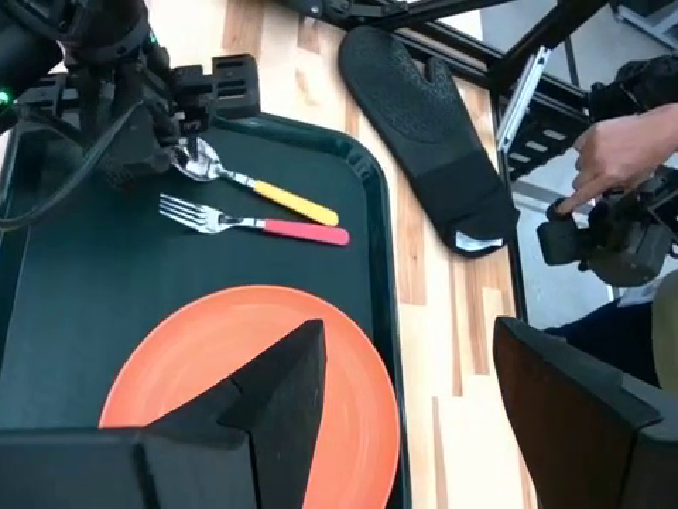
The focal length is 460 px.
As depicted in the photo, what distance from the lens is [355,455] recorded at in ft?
1.41

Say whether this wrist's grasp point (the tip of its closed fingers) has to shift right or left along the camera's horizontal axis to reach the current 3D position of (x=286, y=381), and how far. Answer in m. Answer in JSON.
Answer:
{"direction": "left", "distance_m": 0.025}

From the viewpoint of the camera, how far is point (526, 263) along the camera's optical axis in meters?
0.63

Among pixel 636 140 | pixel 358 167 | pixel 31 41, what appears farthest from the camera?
pixel 358 167

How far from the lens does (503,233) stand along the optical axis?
0.60m

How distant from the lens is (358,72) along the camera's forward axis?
603 mm

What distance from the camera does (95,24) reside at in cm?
29.2

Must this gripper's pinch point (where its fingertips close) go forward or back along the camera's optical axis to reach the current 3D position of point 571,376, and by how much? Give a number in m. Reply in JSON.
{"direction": "back", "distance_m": 0.037}

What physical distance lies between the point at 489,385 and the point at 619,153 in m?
0.29

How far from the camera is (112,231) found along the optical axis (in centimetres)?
42.1

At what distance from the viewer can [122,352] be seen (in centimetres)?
39.1

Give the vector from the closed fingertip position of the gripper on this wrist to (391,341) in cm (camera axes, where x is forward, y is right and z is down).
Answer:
(36.8, 3.9, 7.1)

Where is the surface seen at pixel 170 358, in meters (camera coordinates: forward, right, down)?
(0.380, -0.137, 0.085)

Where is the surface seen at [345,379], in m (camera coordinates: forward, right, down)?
(0.447, 0.007, 0.122)

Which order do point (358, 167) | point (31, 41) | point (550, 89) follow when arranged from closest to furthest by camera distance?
1. point (31, 41)
2. point (358, 167)
3. point (550, 89)

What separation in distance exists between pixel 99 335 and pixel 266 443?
37.7 centimetres

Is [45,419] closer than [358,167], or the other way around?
[45,419]

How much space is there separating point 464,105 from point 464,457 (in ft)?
1.54

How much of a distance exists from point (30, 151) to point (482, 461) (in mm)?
540

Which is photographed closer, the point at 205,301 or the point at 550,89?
the point at 205,301

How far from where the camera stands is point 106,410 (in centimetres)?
33.7

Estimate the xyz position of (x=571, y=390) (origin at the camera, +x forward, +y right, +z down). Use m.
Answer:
(0.070, 0.037, 0.022)

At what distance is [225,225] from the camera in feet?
1.53

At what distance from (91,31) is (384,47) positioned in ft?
1.38

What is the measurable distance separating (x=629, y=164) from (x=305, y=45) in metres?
0.41

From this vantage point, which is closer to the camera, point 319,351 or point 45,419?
point 319,351

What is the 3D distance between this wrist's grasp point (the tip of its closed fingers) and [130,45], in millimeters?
306
